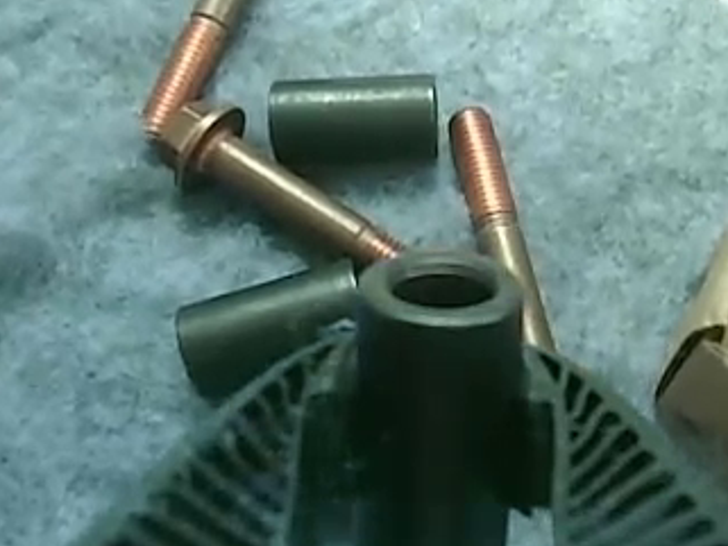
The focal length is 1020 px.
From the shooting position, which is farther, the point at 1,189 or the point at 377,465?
the point at 1,189

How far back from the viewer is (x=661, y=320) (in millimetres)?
203

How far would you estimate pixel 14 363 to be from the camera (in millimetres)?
214

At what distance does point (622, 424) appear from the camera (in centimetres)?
10.7

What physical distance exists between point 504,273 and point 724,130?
118mm

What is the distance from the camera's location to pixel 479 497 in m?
0.118

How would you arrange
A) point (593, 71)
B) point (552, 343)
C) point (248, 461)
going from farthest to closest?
point (593, 71) → point (552, 343) → point (248, 461)

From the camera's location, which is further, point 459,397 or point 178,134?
point 178,134

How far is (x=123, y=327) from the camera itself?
0.214 metres

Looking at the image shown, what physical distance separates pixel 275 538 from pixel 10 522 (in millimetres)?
123

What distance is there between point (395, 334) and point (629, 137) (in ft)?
0.410

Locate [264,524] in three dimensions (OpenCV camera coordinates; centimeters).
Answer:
(-0.9, 2.3, 9.8)

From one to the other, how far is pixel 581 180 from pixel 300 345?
0.228 feet

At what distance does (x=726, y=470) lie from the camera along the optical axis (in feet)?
0.628

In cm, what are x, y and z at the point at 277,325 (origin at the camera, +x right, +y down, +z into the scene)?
(-1.6, 1.0, 19.7)

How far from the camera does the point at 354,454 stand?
120mm

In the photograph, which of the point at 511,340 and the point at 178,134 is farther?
the point at 178,134

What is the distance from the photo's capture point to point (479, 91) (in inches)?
8.85

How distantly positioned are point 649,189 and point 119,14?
0.128 meters

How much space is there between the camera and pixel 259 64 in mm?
232

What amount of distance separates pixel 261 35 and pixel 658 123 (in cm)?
9.2

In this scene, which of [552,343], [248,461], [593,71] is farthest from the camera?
[593,71]

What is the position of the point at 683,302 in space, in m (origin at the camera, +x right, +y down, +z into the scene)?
(0.065, 0.006, 0.204)
